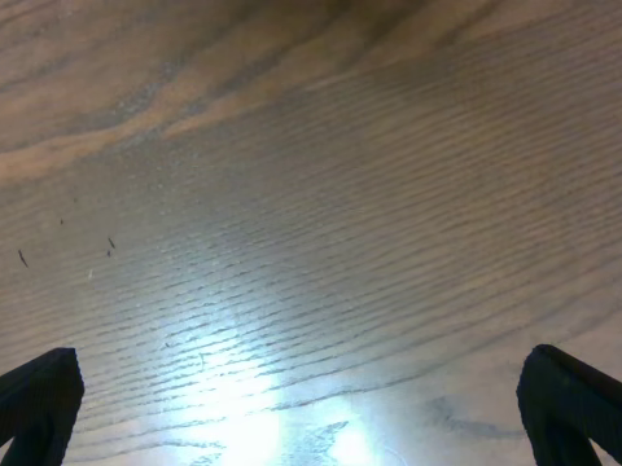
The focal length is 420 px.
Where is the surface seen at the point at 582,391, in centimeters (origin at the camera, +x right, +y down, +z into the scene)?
(4.7, 2.7, 7.6)

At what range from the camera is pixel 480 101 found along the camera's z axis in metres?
0.212

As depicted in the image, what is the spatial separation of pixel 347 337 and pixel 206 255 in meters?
0.089

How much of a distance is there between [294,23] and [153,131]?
8.8 centimetres

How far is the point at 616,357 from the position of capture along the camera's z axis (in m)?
0.239

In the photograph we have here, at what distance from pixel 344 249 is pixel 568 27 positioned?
15.0cm

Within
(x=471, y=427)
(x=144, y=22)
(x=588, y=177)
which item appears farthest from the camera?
(x=471, y=427)

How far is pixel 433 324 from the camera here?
9.15 inches

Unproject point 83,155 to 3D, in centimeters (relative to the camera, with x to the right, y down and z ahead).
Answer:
(-11.8, -4.0, 20.9)

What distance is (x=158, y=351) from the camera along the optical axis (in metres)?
0.230

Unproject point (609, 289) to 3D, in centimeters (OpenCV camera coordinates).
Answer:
(15.6, 3.0, 23.2)

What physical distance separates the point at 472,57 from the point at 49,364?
21.4 centimetres

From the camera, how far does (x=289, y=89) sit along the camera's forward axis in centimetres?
20.7

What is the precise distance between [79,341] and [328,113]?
0.185 meters

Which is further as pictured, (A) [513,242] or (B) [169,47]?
(A) [513,242]

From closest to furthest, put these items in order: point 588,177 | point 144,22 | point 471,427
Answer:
point 144,22, point 588,177, point 471,427

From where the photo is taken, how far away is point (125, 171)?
8.32 inches

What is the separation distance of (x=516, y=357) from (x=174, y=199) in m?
0.203

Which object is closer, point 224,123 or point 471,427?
point 224,123

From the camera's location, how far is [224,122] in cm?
20.9

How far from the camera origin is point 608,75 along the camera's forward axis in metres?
0.212

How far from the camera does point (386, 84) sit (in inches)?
8.22
